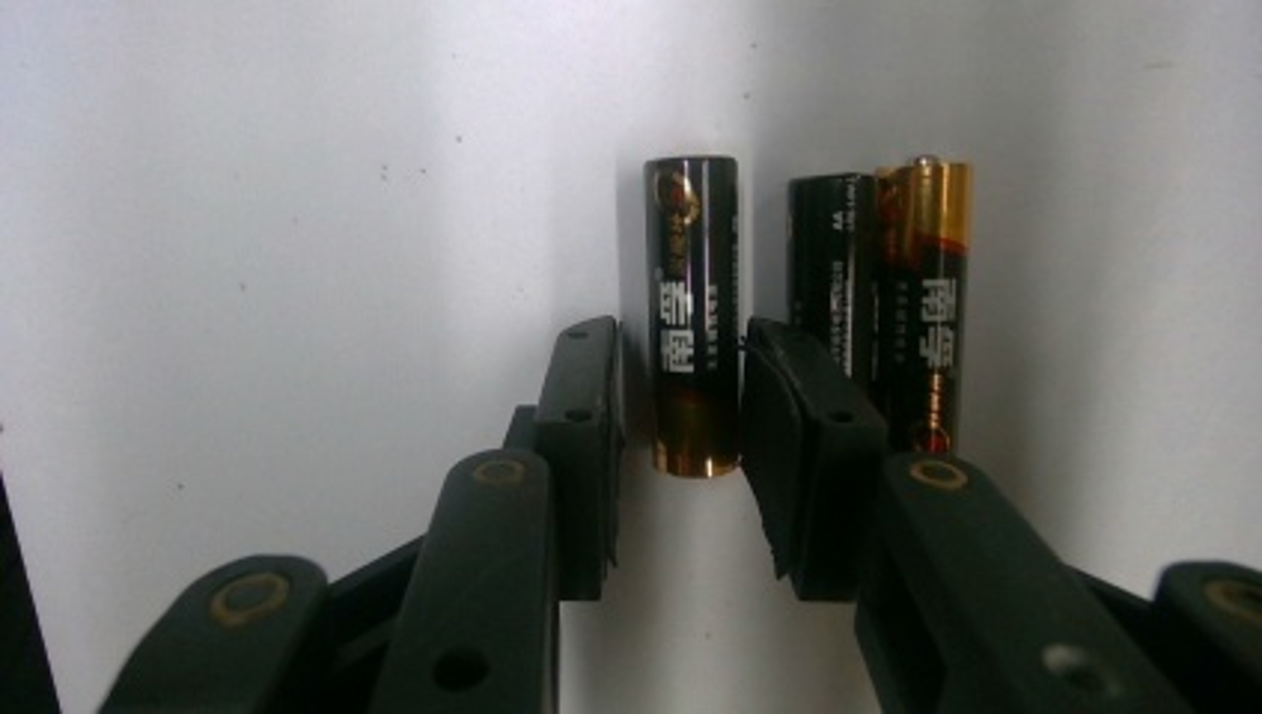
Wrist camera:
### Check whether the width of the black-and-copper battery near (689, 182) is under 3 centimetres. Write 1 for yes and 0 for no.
1

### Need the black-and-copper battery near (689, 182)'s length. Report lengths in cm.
4.2 centimetres

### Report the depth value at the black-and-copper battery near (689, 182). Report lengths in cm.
8.2 centimetres

